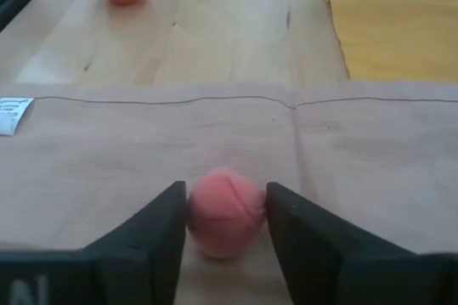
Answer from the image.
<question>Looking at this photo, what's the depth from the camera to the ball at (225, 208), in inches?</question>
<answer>3.6 in</answer>
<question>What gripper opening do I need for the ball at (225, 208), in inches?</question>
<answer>1.1 in</answer>
